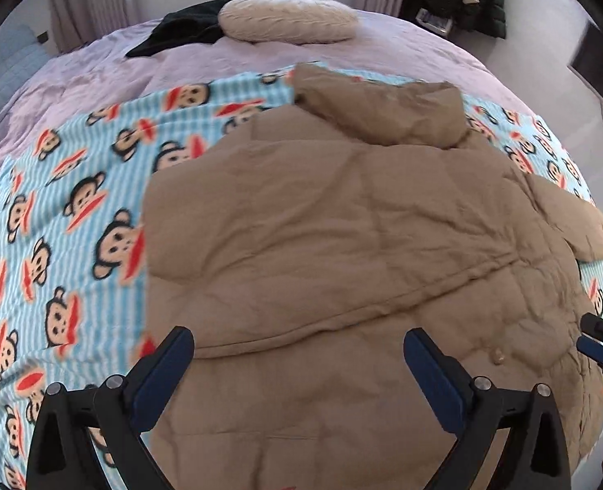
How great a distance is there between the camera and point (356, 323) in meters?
0.167

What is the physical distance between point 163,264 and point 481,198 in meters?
0.303

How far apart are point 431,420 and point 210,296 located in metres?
0.176

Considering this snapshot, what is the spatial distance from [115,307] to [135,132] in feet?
0.764

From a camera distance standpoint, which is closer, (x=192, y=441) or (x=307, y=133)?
(x=192, y=441)

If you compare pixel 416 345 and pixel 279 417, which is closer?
pixel 416 345

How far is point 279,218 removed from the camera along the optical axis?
18.6cm

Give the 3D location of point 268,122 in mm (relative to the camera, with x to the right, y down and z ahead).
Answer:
(-32, -124, 230)

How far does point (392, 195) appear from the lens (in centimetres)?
20.2

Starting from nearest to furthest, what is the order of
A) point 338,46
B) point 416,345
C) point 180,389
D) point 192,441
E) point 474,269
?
point 416,345
point 192,441
point 180,389
point 474,269
point 338,46

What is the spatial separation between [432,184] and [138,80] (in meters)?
0.563

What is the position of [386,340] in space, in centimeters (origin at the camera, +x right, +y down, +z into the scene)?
(6.0, 6.6, 16.1)

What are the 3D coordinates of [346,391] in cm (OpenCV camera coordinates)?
(3.0, 9.4, 14.0)

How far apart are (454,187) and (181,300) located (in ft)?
0.858

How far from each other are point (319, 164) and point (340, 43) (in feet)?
1.648

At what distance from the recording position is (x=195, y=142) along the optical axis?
26.7 cm

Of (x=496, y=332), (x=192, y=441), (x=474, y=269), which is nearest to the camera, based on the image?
(x=192, y=441)

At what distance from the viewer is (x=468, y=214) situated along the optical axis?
0.681ft

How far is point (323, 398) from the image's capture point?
138mm

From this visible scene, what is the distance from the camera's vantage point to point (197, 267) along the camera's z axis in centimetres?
17.2

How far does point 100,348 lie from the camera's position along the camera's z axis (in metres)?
0.153

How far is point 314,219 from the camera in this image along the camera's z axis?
188 millimetres

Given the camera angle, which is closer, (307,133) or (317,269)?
(317,269)
